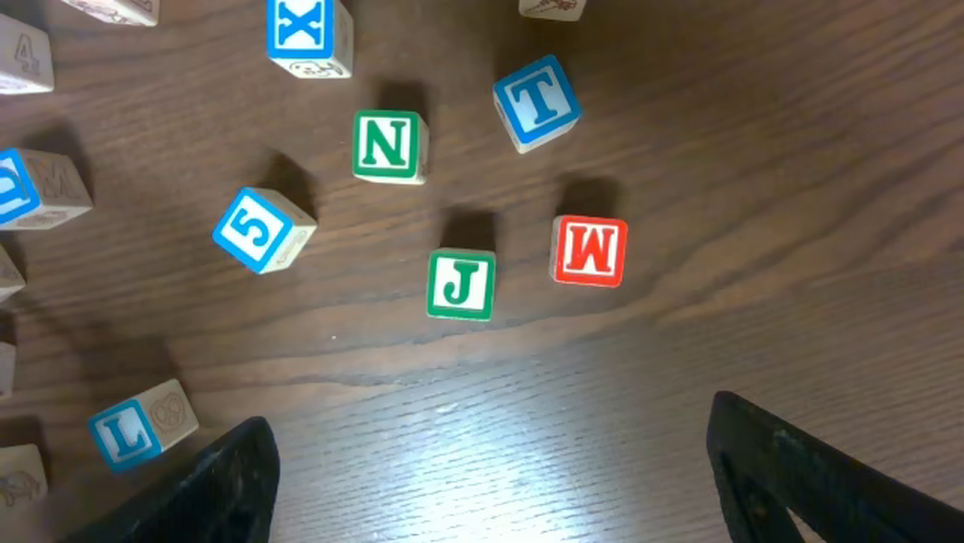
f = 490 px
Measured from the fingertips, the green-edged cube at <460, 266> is 133 millimeters away.
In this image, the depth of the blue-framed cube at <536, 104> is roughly 214 millimeters.
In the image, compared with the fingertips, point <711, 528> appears lower.
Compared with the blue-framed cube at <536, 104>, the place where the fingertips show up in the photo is lower.
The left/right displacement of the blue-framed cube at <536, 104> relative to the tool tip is 25 millimeters to the right.
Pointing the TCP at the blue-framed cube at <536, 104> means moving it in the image up.
